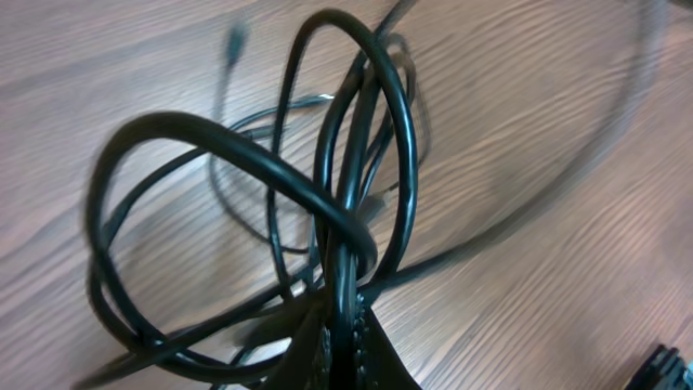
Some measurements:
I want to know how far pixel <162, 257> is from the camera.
It's 27.8cm away.
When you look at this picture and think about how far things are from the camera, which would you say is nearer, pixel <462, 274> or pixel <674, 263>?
That's pixel <462, 274>.
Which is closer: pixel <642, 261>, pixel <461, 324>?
That would be pixel <461, 324>.
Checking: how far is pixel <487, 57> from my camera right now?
41.8cm or so.
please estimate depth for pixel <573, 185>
About 44.5cm from the camera.
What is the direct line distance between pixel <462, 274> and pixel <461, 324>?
5.1cm or so.
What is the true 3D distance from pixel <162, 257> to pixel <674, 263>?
Around 65.4cm, point to point.
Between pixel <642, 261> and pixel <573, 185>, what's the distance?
approx 15.9cm
